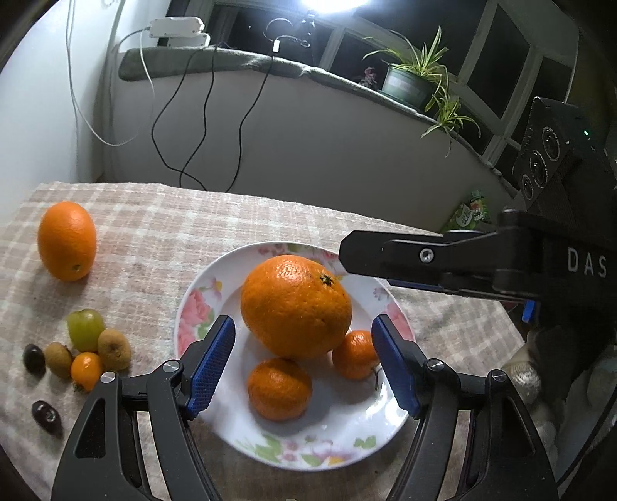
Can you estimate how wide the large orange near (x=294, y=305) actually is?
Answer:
~6.9 cm
